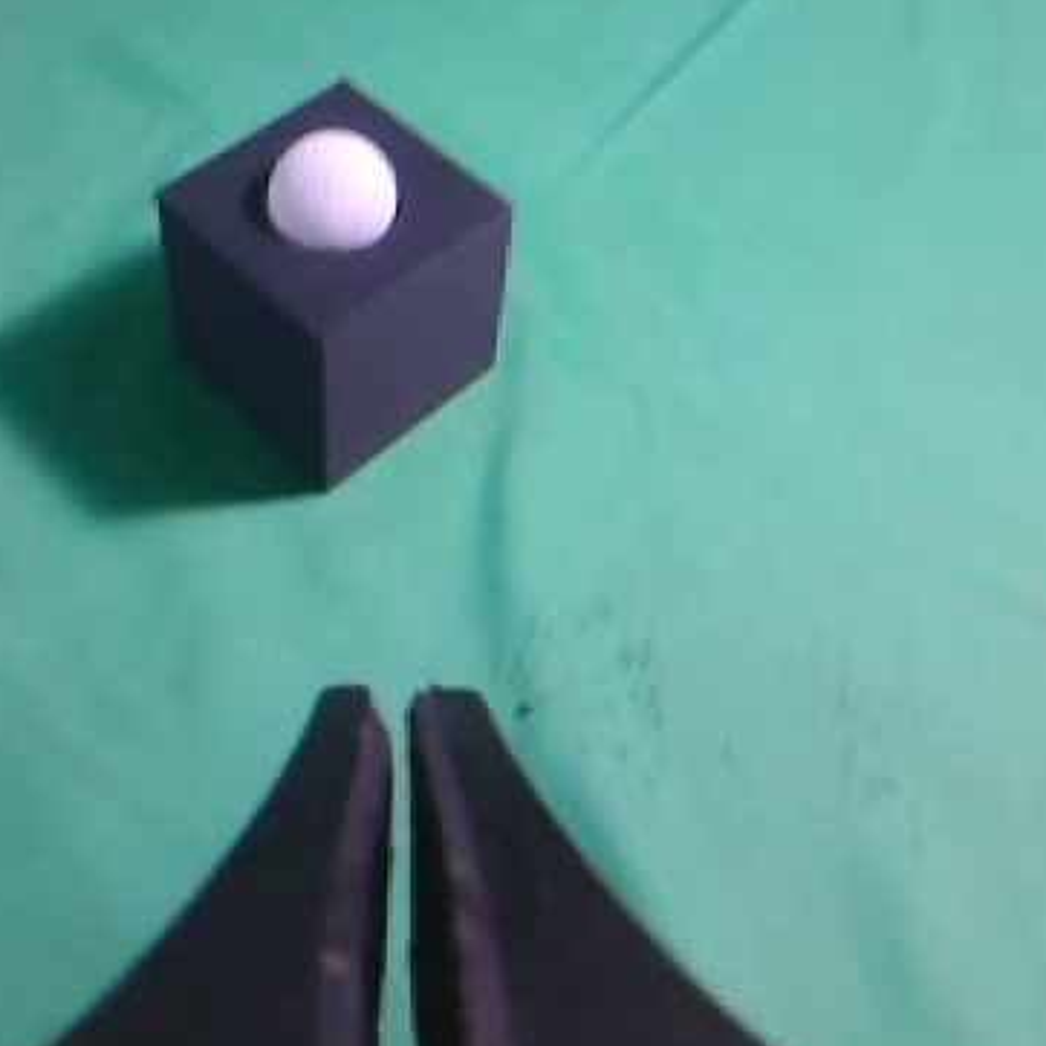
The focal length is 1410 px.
(1) Ignore everything else; how wide is the ball?
Solution: around 39 mm
(2) I'd like to know the width of the cube.
Solution: around 115 mm
(3) Say how far the ball at (x=333, y=177) is from the cube at (x=333, y=351).
Solution: around 55 mm
(4) Please tell me the depth of the cube as seen from the camera.
Solution: around 424 mm
(5) Depth reading at the ball?
Solution: around 436 mm
